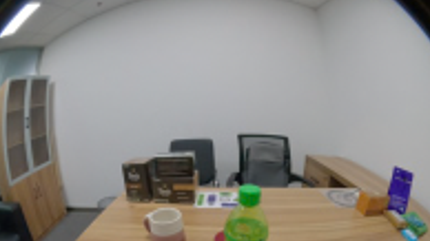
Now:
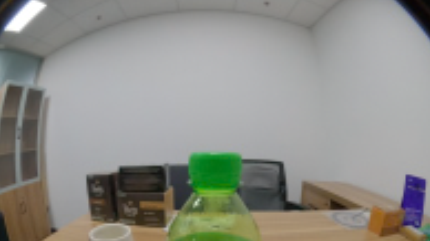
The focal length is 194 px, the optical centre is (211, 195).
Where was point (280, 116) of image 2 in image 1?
[285, 92]
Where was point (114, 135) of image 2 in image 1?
[125, 114]
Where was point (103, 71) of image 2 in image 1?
[109, 53]
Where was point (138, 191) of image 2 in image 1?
[171, 176]
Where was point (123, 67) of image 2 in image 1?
[129, 48]
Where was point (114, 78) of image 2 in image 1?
[121, 59]
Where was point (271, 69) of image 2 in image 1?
[277, 48]
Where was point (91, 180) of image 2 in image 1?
[127, 168]
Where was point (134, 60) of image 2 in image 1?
[140, 41]
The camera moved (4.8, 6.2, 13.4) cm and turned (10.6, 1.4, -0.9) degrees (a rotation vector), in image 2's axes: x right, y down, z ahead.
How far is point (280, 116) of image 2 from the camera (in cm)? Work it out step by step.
Same point in image 1: (285, 92)
Lens distortion: too large to triangulate
Depth ~ 156.0 cm
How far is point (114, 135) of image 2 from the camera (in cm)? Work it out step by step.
Same point in image 1: (125, 114)
Lens distortion: too large to triangulate
Depth ~ 157.9 cm
